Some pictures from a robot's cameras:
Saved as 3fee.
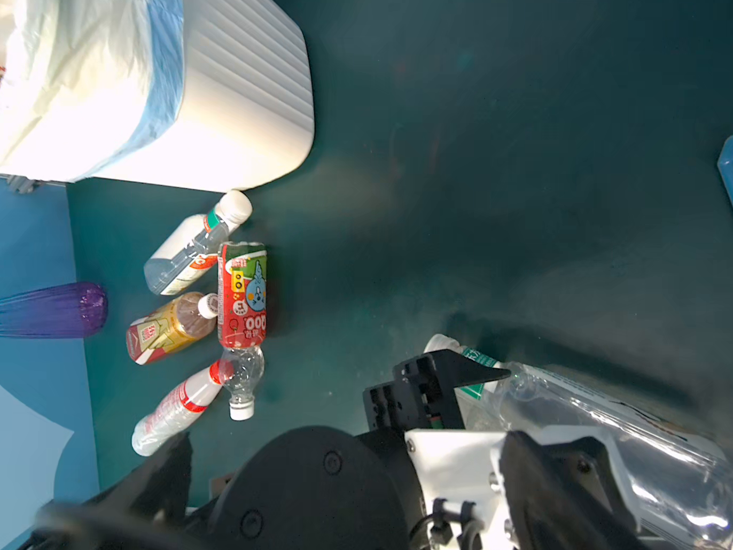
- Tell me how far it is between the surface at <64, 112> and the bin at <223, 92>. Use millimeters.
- About 121 millimetres
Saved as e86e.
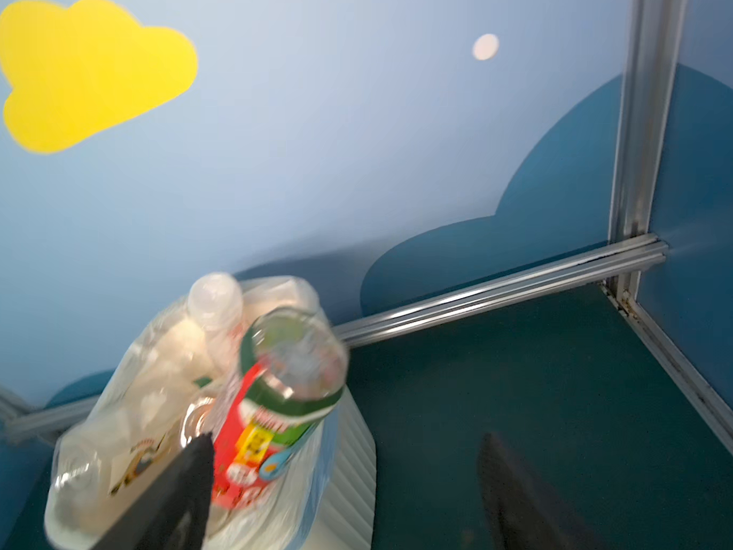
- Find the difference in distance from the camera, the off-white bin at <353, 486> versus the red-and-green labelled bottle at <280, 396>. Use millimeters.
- About 238 millimetres
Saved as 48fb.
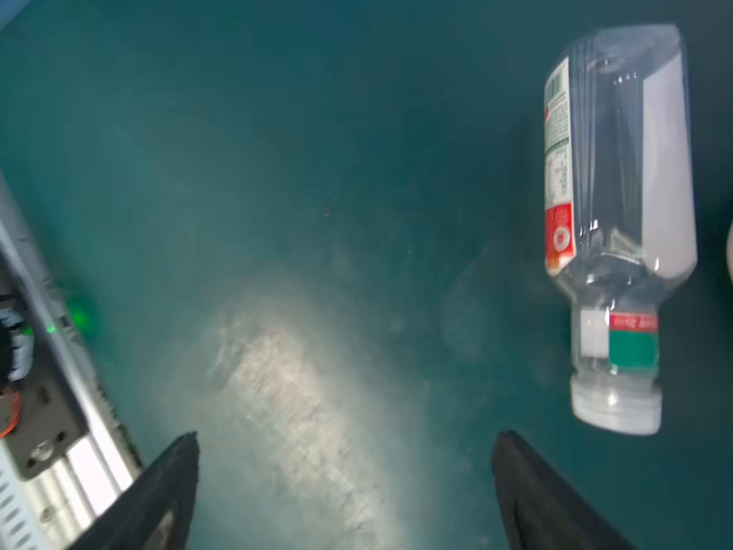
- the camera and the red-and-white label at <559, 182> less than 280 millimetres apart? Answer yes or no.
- Yes
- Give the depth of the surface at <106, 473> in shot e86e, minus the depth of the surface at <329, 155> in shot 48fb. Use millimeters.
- 41 millimetres
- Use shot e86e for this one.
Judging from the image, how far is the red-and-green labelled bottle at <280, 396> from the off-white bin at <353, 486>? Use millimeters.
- About 290 millimetres
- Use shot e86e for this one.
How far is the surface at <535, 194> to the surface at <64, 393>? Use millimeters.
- About 943 millimetres
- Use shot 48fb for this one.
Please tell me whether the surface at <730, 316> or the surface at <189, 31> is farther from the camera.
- The surface at <189, 31>
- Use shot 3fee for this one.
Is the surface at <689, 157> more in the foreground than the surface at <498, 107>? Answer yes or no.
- Yes
